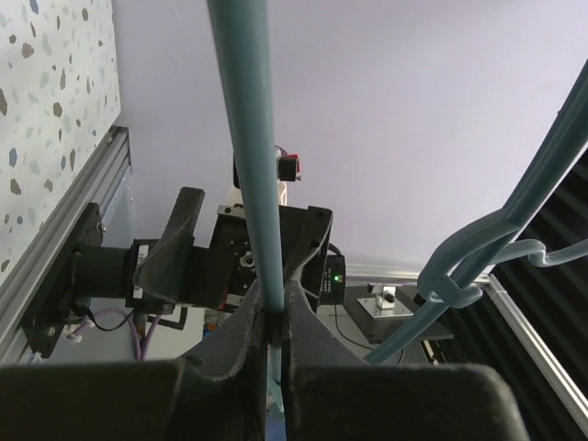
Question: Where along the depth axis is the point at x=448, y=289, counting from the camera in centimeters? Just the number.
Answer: 14.3

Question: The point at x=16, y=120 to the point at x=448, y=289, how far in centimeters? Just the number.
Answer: 35.7

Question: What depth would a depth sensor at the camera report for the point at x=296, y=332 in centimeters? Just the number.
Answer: 8.9

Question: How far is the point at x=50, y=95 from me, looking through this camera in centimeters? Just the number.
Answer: 35.6

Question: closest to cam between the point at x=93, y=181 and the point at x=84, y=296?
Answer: point at x=84, y=296

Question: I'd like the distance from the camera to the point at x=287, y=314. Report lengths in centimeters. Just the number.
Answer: 10.2

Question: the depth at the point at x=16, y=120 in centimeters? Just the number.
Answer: 30.0

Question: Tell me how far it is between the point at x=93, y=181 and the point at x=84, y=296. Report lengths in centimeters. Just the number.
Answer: 16.7

